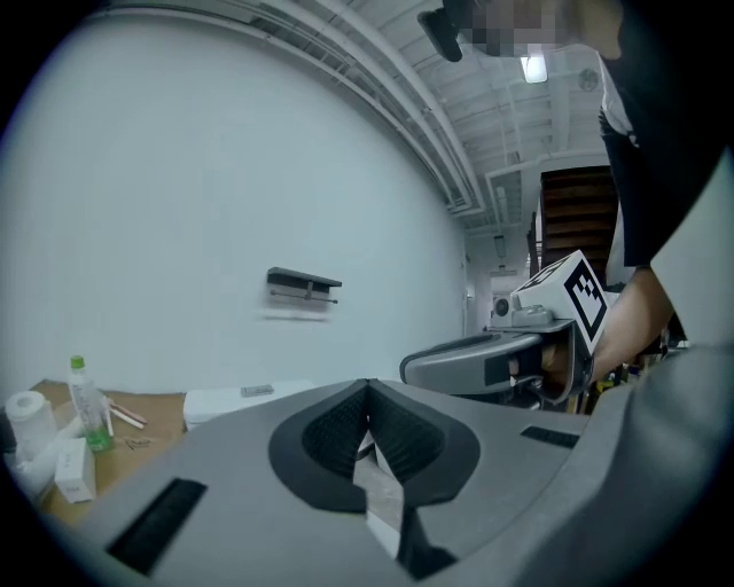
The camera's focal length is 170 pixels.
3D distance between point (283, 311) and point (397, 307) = 763 millimeters
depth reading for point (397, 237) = 1218 millimeters
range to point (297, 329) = 670 millimeters
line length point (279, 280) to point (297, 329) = 211 millimeters
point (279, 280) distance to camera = 624 millimeters
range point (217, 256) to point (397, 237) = 1084 millimeters
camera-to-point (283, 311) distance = 633 millimeters
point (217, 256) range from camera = 465 millimeters
